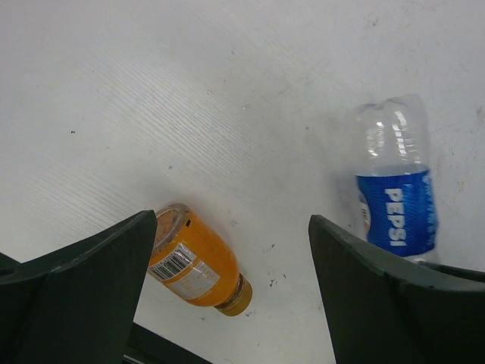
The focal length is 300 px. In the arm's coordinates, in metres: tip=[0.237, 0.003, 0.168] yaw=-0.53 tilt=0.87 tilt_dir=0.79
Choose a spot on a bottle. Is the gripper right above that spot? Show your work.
Bottle: at (192, 262)
Going straight down, the gripper lands at: (194, 193)
Gap right in the picture ≈ -0.009 m
Gap up in the picture ≈ -0.048 m
Picture right, in the arm's axes = (cos(yaw), sin(yaw)) = (cos(-0.53), sin(-0.53)) = (0.863, -0.506)
Picture up, in the arm's axes = (-sin(yaw), cos(yaw)) = (0.506, 0.863)
Move = gap right · picture right + gap up · picture up = -0.009 · (0.863, -0.506) + (-0.048) · (0.506, 0.863) = (-0.032, -0.037) m
New position = tip + move = (0.237, 0.003) + (-0.032, -0.037) = (0.205, -0.034) m
Distance to move = √((-0.032)² + (-0.037)²) = 0.049 m
Lined up (within 0.02 m)? 0.049 ≥ 0.02, so no
